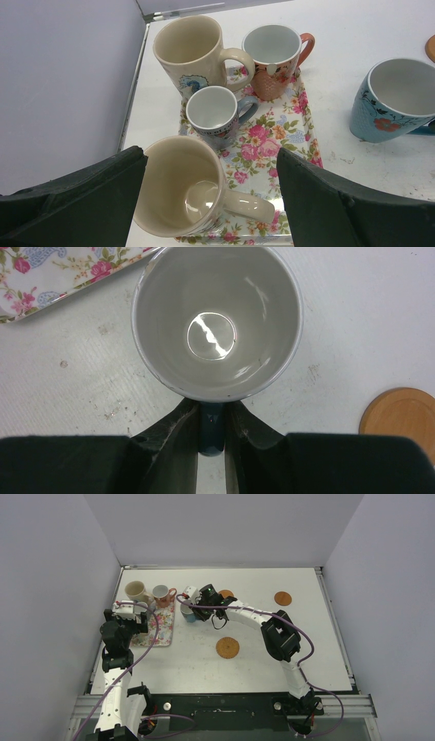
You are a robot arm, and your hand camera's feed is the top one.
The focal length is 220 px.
Operator: How far forward is the salmon-pink cup at pixel (272, 51), measured from the fingertips along where the gripper points?
Robot: ~0.228 m
Operator: Which side of the fingers is the light blue cup at pixel (395, 100) on, and how far over?
Robot: Right: 0.244 m
Operator: how much further does the gripper need to advance to be level with the floral tray at pixel (303, 128)
Robot: ~0.139 m
Operator: What about the small grey cup at pixel (215, 111), within 0.1 m of the jaw tips? (Y/N)
Robot: N
